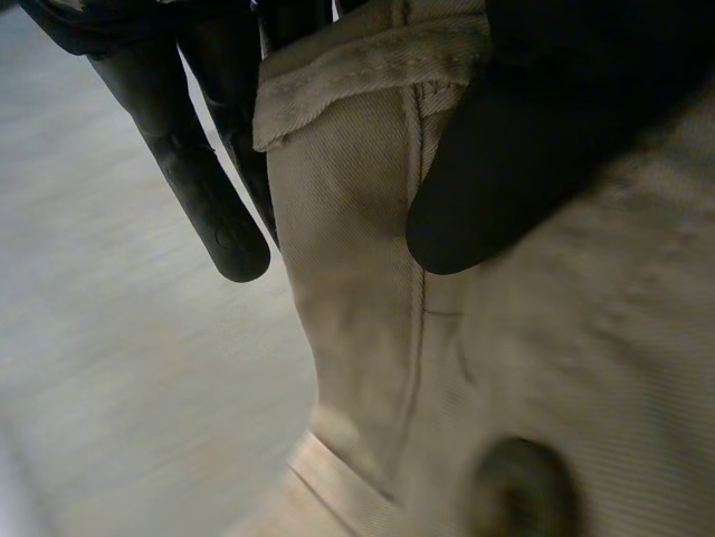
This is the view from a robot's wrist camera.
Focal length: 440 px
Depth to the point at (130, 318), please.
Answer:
About 65.4 centimetres
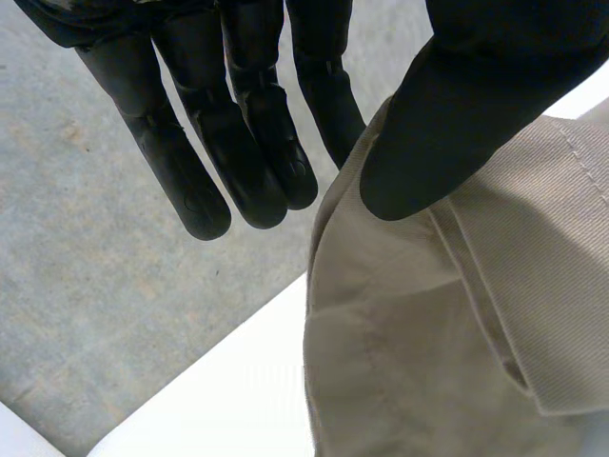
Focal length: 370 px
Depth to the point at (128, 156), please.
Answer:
About 57.6 centimetres
